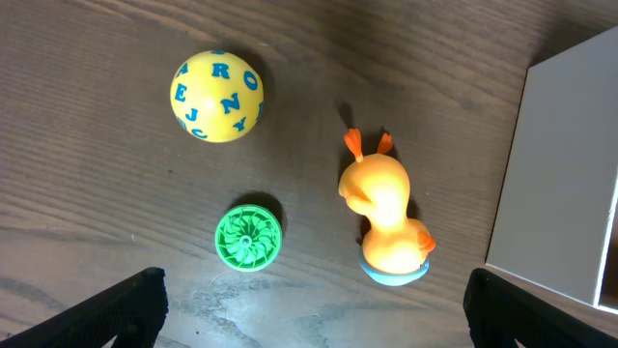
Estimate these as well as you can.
Estimate the distance between the camera and the point at 490,85.
A: 28.6 centimetres
B: 17.5 centimetres
=> A
How far back from the lens is the point at 25,81?
A: 25.5 centimetres
B: 43.5 centimetres
=> A
Between the point at 291,203 and the point at 494,137, what's the distance?
A: 88.7 centimetres
B: 41.6 centimetres
C: 19.5 centimetres
=> C
In this picture, how far from the camera is the point at 291,203?
A: 9.6 centimetres
B: 16.0 centimetres
C: 26.9 centimetres
D: 5.7 centimetres
=> C
What's the distance from my viewpoint to the point at 369,223?
A: 17.8 centimetres
B: 27.4 centimetres
=> B
Estimate how far from the lens the point at 58,105 is.
A: 36.1 centimetres
B: 25.7 centimetres
=> B
In the actual world, the point at 25,81 is how far from the point at 369,223?
A: 52.7 centimetres
B: 31.0 centimetres
C: 152.1 centimetres
D: 89.5 centimetres
=> B
